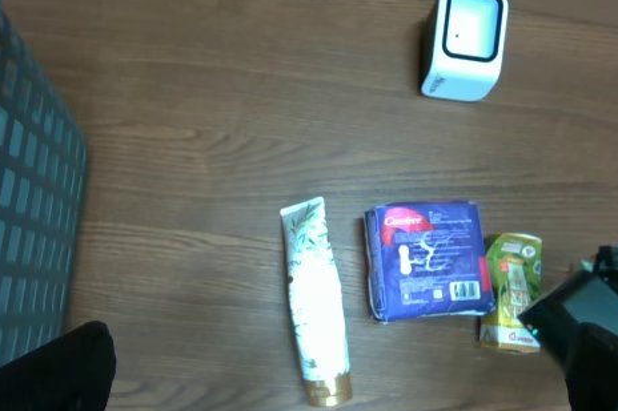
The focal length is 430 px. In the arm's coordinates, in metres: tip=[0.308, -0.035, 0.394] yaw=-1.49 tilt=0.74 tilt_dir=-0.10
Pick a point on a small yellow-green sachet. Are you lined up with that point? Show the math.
Small yellow-green sachet: pixel (512, 290)
Going straight down, the gripper lands at: (270, 319)
Offset right in the picture ~ 0.268 m
Offset up in the picture ~ 0.035 m
Picture right, in the arm's axes = (cos(yaw), sin(yaw)) = (cos(-1.49), sin(-1.49)) = (0.081, -0.997)
Picture up, in the arm's axes = (-sin(yaw), cos(yaw)) = (0.997, 0.081)
Move = offset right * picture right + offset up * picture up = 0.268 * (0.081, -0.997) + 0.035 * (0.997, 0.081) = (0.057, -0.264) m
Target = tip + move = (0.308, -0.035) + (0.057, -0.264) = (0.365, -0.299) m
Distance to move = sqrt(0.057**2 + (-0.264)**2) = 0.270 m
Lined up (within 0.02 m)? 0.270 >= 0.02, so no
